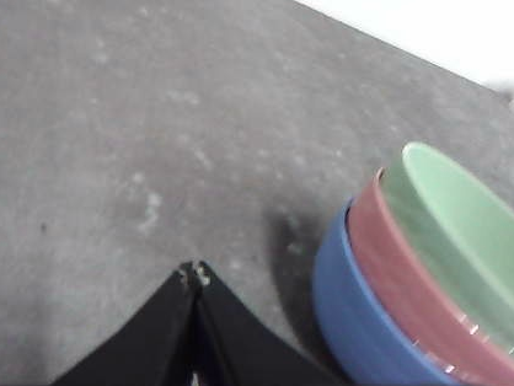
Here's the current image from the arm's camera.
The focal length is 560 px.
Distance, please: fingertips to the green bowl at (470, 256). [mm] Answer in a sentence. Answer: The fingertips are 184 millimetres from the green bowl at (470, 256).
how far r the fingers from the red bowl at (410, 293)
[mm] Tell me briefly. Answer: approx 190 millimetres
Say how far the tool tip is from the blue bowl at (369, 344). [mm] Tell me briefly. Answer: Looks like 208 millimetres.
